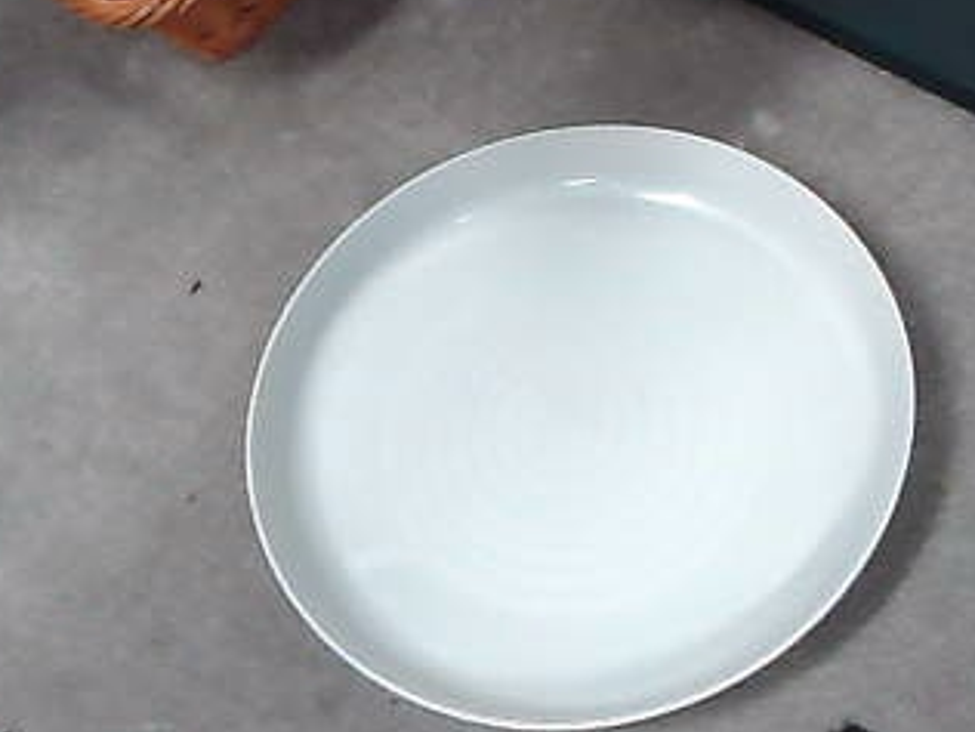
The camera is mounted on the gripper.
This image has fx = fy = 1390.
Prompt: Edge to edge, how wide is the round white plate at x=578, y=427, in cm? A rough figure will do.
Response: I'd say 18 cm.

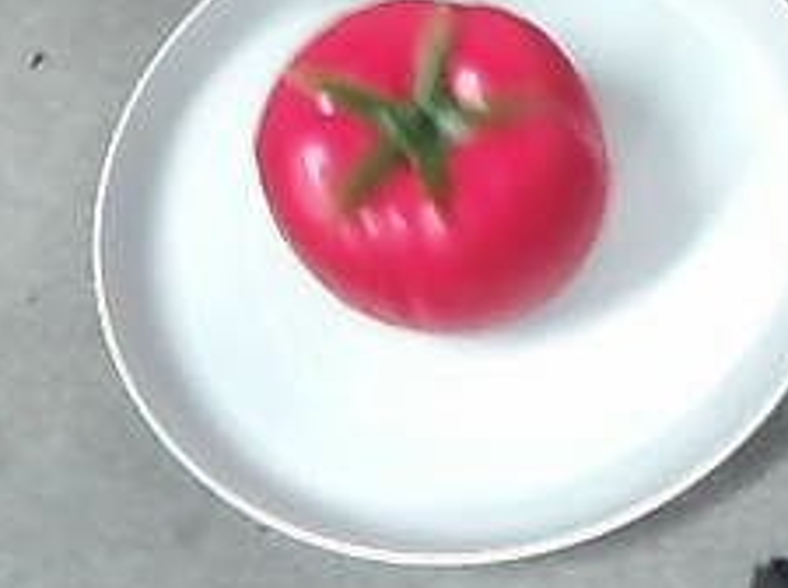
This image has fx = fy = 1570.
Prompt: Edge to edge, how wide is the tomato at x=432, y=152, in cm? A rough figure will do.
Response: I'd say 8 cm.

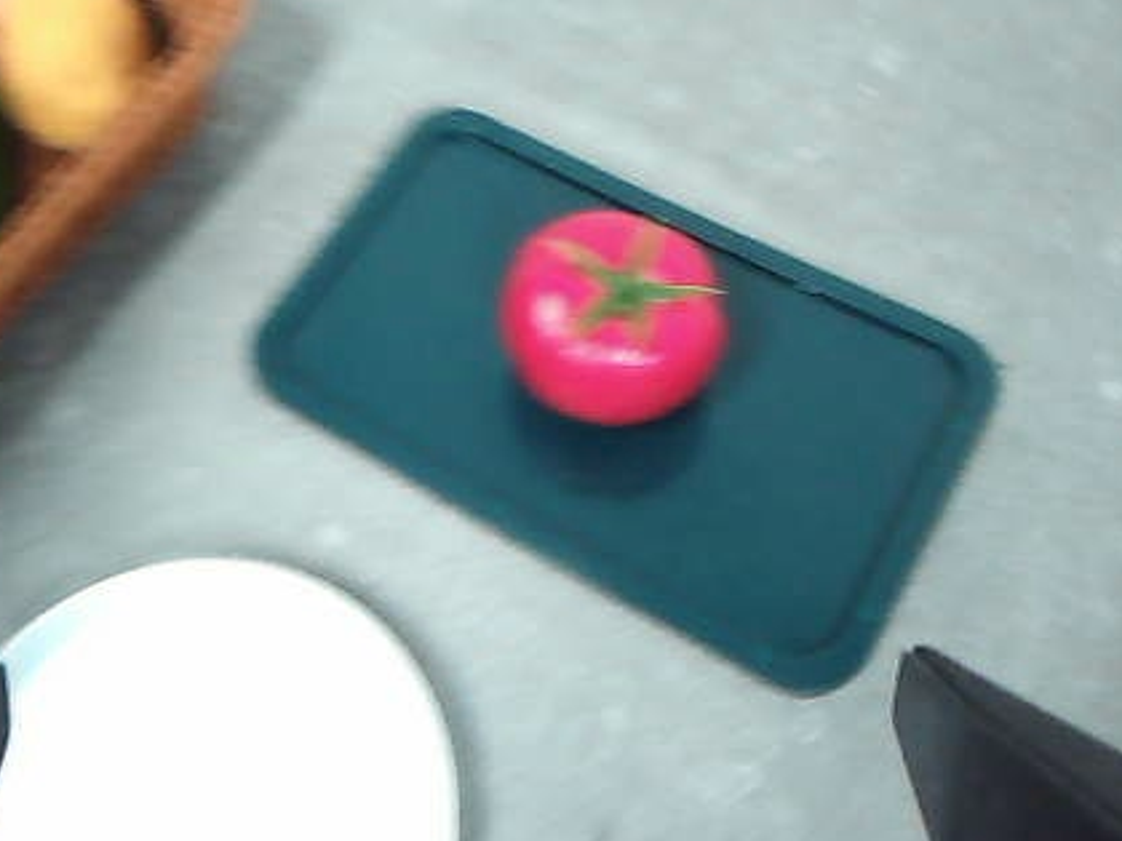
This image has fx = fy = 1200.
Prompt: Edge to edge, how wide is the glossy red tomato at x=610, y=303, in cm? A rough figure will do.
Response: I'd say 8 cm.

